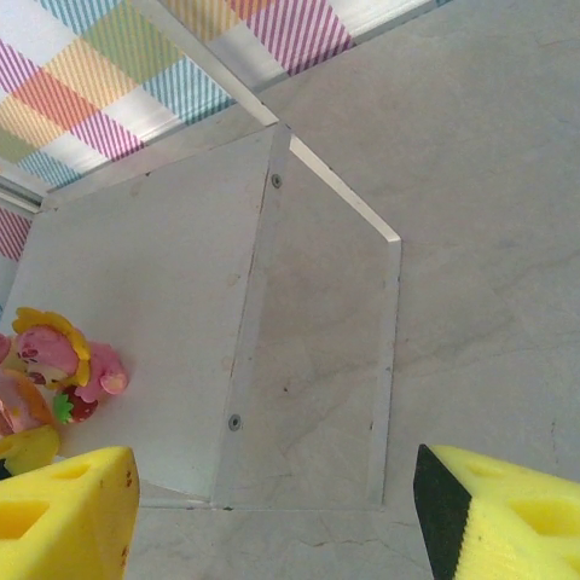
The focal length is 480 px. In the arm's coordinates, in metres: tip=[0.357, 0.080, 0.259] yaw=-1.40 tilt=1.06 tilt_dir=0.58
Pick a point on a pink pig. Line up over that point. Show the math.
Pink pig: at (47, 351)
Where the gripper would land: (524, 507)
Offset right in the image ≈ -0.170 m
Offset up in the image ≈ 0.072 m
Image right, in the arm's axes = (cos(yaw), sin(yaw)) = (cos(-1.40), sin(-1.40)) = (0.170, -0.985)
Image up, in the arm's axes = (-sin(yaw), cos(yaw)) = (0.985, 0.170)
Move = offset right × image right + offset up × image up = -0.170 × (0.170, -0.985) + 0.072 × (0.985, 0.170) = (0.042, 0.180) m
New position = tip + move = (0.357, 0.080) + (0.042, 0.180) = (0.399, 0.260) m
Length of the move = √(0.042² + 0.180²) = 0.185 m
Lined up before moving (within 0.02 m)? 0.185 ≥ 0.02, so no
